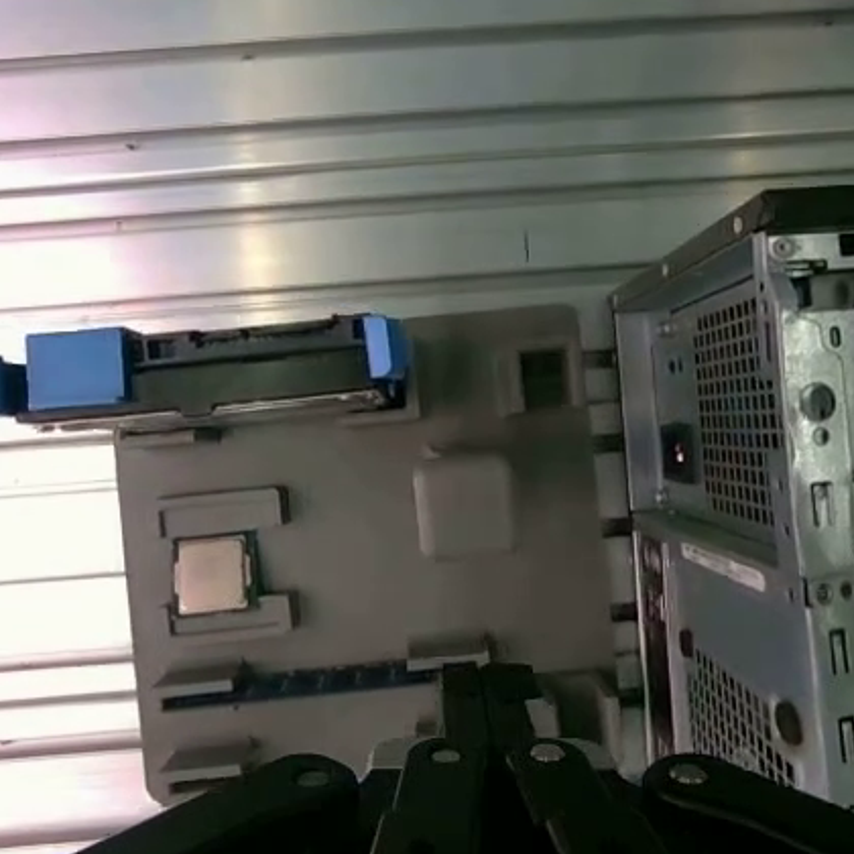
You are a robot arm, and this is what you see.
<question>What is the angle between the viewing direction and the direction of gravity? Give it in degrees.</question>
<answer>1</answer>
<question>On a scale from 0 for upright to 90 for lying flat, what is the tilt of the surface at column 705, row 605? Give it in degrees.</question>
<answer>0</answer>
